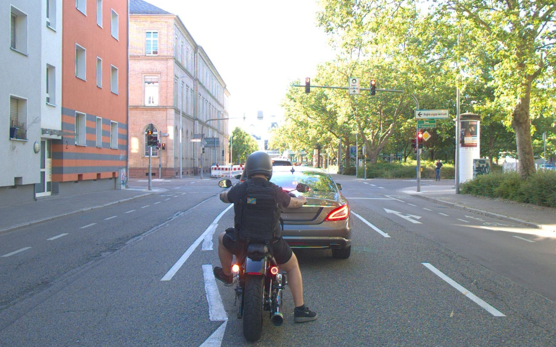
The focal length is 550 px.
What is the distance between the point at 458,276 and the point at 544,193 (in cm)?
1247

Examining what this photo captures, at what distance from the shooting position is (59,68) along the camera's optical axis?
70.8 feet

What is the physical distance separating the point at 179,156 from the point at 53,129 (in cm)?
3038

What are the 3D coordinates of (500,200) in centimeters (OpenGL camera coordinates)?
(852, -101, -2105)

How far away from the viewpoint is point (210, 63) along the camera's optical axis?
6976 cm

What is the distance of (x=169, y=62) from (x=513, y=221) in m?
37.8

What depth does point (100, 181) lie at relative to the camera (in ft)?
88.9

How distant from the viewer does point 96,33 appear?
2581cm

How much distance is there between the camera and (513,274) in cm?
789

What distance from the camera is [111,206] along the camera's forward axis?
20451 millimetres

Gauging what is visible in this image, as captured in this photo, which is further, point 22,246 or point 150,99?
point 150,99

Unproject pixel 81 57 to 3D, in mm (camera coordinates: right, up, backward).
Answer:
(-8726, 4914, -24450)

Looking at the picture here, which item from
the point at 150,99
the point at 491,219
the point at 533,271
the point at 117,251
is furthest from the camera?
the point at 150,99

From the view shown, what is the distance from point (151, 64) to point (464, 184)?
31.1 meters

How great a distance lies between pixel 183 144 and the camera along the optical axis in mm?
53823

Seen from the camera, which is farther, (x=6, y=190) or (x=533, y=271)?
(x=6, y=190)

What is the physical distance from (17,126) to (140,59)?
3103cm

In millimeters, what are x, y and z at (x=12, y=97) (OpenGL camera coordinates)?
(-8636, 2346, -18030)

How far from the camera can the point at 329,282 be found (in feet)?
23.7

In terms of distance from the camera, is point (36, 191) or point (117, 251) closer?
point (117, 251)

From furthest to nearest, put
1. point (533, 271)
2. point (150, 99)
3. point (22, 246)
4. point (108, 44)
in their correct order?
1. point (150, 99)
2. point (108, 44)
3. point (22, 246)
4. point (533, 271)

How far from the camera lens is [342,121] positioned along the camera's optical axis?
59106 millimetres

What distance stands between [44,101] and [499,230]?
629 inches
